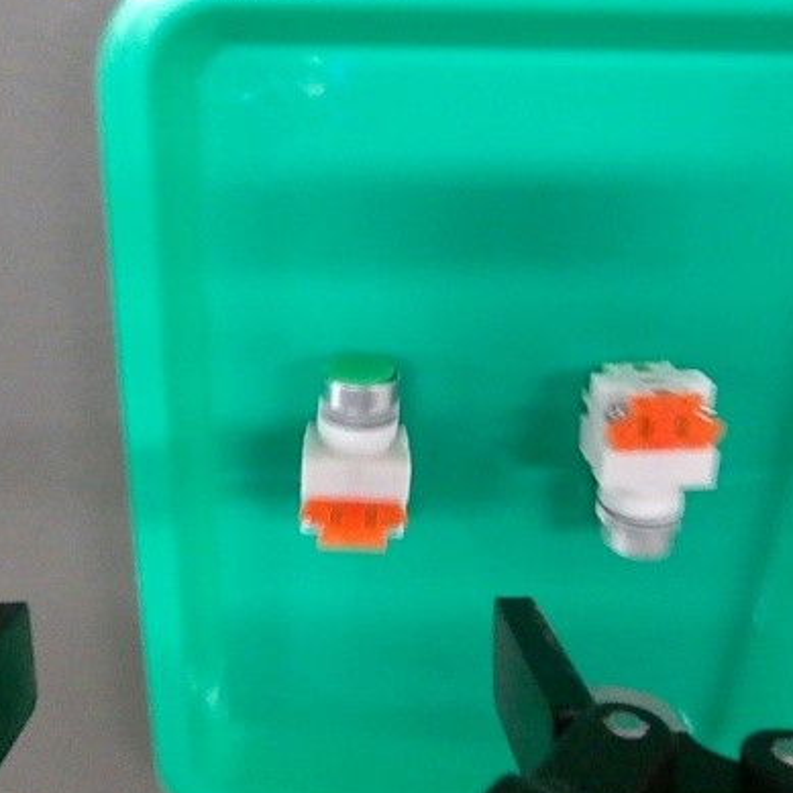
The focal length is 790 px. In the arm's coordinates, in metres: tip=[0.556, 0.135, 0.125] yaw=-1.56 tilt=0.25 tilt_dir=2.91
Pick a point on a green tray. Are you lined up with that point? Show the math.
Green tray: at (502, 172)
Spot straight below the gripper: (305, 421)
Offset right in the image ~ 0.065 m
Offset up in the image ~ 0.083 m
Image right, in the arm's axes = (cos(yaw), sin(yaw)) = (cos(-1.56), sin(-1.56)) = (0.011, -1.000)
Image up, in the arm's axes = (-sin(yaw), cos(yaw)) = (1.000, 0.011)
Move = offset right * image right + offset up * image up = 0.065 * (0.011, -1.000) + 0.083 * (1.000, 0.011) = (0.084, -0.064) m
Goal = tip + move = (0.556, 0.135) + (0.084, -0.064) = (0.640, 0.071) m
Length of the move = sqrt(0.084**2 + (-0.064)**2) = 0.106 m
Lined up (within 0.02 m)? 0.106 >= 0.02, so no
